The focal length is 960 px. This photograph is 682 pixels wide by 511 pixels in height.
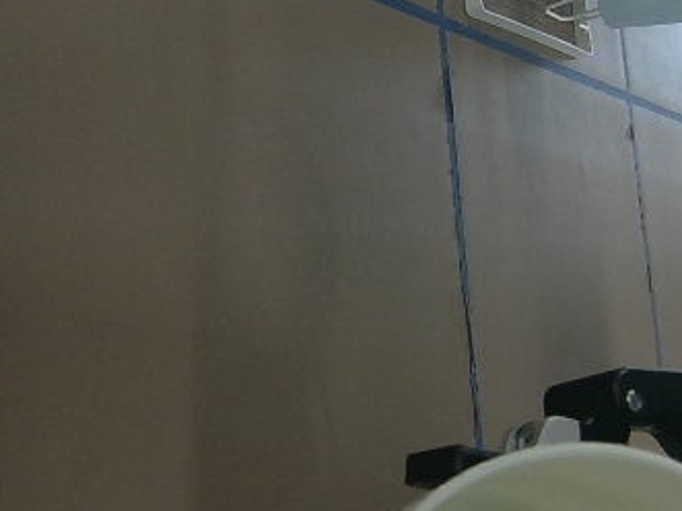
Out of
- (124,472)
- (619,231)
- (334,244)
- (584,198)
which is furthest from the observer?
(619,231)

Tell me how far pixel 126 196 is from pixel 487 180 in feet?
1.21

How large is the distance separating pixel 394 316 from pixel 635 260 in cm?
46.3

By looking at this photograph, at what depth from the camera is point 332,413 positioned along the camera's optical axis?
21.29 inches

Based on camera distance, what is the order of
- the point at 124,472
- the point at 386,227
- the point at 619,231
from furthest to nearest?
the point at 619,231
the point at 386,227
the point at 124,472

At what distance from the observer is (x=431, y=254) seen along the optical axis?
651 millimetres

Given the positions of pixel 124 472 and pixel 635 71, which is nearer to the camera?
pixel 124 472

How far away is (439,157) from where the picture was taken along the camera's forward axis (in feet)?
2.21

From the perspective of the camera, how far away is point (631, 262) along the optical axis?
3.191 ft

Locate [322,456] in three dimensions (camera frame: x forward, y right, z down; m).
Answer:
(0.528, -0.010, 0.108)

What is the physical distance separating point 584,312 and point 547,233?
92mm

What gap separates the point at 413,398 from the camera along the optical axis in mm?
612

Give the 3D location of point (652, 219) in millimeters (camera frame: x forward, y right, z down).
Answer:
(1042, 329, -39)

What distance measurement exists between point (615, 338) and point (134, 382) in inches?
23.53

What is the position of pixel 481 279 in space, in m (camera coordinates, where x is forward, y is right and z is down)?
(0.707, 0.101, 0.017)

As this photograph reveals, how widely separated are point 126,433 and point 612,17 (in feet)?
1.73

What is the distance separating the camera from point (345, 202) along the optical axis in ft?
1.87

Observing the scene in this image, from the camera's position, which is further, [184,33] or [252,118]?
[252,118]

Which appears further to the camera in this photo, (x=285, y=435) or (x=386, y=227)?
(x=386, y=227)

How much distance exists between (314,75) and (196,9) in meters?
0.10

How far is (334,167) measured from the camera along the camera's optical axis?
0.57 meters

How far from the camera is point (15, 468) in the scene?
1.208 feet

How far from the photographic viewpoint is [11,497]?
36.5 cm
